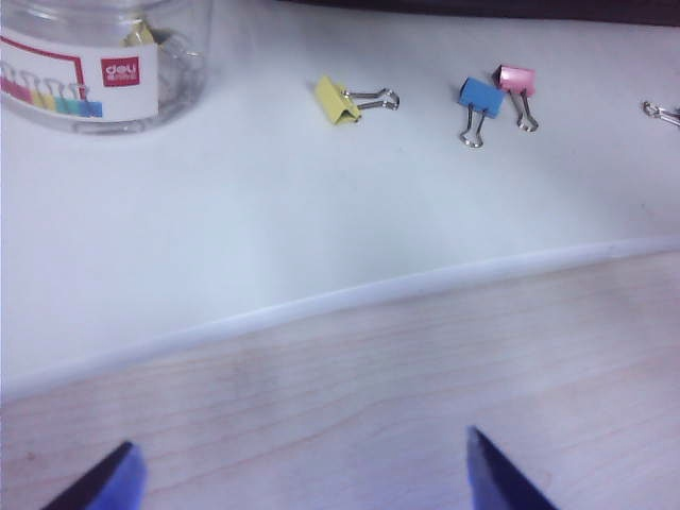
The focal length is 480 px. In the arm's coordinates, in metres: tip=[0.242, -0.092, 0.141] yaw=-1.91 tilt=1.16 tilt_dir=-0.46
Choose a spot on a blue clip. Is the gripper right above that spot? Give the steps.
Blue clip: at (482, 98)
Going straight down, the gripper lands: below the image
Gap right in the image ≈ 0.106 m
Gap up in the image ≈ 0.228 m
Image right, in the arm's axes = (cos(yaw), sin(yaw)) = (cos(-1.91), sin(-1.91)) = (-0.333, -0.943)
Image up, in the arm's axes = (-sin(yaw), cos(yaw)) = (0.943, -0.333)
Move = gap right · image right + gap up · image up = 0.106 · (-0.333, -0.943) + 0.228 · (0.943, -0.333) = (0.180, -0.176) m
Goal = tip + move = (0.242, -0.092) + (0.180, -0.176) = (0.422, -0.268) m
Distance to move = √(0.180² + (-0.176)²) = 0.252 m
Lined up (within 0.02 m)? 0.252 ≥ 0.02, so no
